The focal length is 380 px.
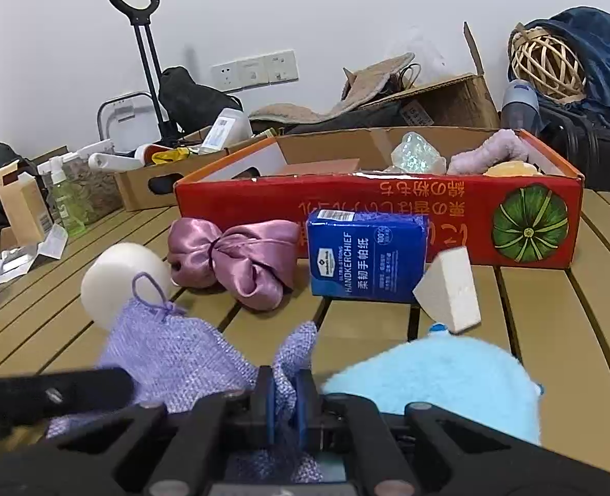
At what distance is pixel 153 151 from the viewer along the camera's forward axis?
0.59 meters

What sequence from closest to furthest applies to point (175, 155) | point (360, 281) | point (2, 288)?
point (360, 281), point (2, 288), point (175, 155)

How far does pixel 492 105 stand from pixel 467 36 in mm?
151

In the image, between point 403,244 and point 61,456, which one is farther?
point 403,244

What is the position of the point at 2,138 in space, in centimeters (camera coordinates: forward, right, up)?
(135.6, -142.1, 57.3)

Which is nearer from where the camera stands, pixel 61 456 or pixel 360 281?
pixel 61 456

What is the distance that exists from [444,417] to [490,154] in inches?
14.25

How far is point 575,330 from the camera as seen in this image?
0.590 ft

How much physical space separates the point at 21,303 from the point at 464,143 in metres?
0.54

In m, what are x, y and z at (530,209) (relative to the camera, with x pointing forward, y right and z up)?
(0.227, 0.153, 0.030)

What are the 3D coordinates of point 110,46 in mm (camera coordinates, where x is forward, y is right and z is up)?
(1079, -656, 724)

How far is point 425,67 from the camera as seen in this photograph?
83.9cm

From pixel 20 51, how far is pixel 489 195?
5.952ft

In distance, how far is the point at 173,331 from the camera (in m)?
0.17

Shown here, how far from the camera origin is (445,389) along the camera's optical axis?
0.12 meters

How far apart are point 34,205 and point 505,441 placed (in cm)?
67.5

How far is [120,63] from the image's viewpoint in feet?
3.62

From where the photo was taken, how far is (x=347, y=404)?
3.74 inches

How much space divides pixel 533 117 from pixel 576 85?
0.996 feet

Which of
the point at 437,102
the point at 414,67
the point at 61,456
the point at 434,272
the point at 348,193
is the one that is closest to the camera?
the point at 61,456

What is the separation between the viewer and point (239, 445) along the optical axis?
0.285 feet

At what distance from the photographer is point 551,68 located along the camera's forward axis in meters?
0.66

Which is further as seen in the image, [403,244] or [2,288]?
[2,288]
